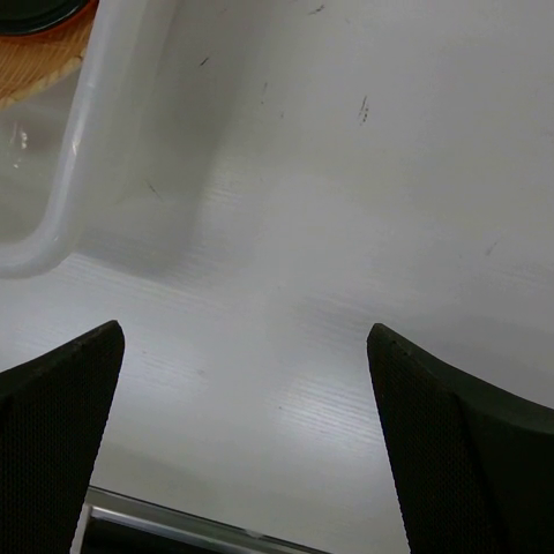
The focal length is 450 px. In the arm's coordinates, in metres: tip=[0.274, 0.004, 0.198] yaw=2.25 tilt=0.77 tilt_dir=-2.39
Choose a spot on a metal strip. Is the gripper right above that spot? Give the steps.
Metal strip: pixel (181, 525)
Spot straight below the gripper: (274, 273)
Error right in the image ≈ -0.075 m
Error up in the image ≈ -0.207 m
Image right, in the arm's axes = (cos(yaw), sin(yaw)) = (cos(2.25), sin(2.25)) = (-0.628, 0.778)
Image up, in the arm's axes = (-sin(yaw), cos(yaw)) = (-0.778, -0.628)
Move = error right × image right + error up × image up = -0.075 × (-0.628, 0.778) + (-0.207) × (-0.778, -0.628) = (0.208, 0.072) m
Target = tip + move = (0.274, 0.004) + (0.208, 0.072) = (0.482, 0.076) m
Distance to move = √(0.208² + 0.072²) = 0.220 m
Lined up (within 0.02 m)? 0.220 ≥ 0.02, so no
